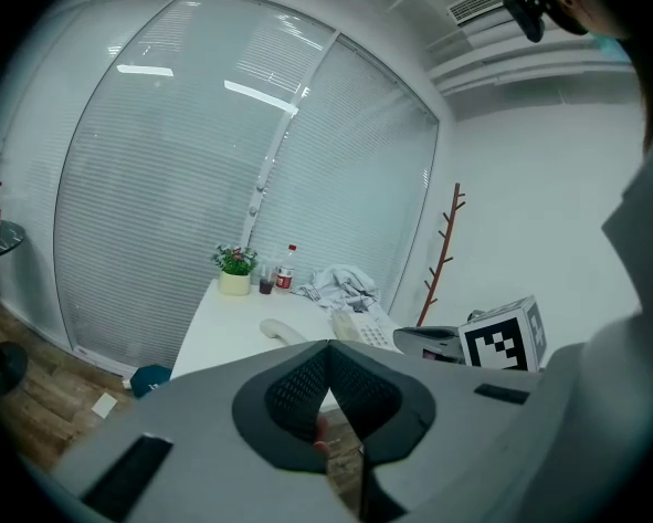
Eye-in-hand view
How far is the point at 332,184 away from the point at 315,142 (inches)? approx 9.0in
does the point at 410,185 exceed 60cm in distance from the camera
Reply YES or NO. YES
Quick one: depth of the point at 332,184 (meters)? 0.805m from the camera.
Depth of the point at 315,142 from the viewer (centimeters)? Close to 70.9cm.
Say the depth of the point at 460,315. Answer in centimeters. Approximately 97.8cm.
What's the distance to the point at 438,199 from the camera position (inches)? I'd say 46.7in.
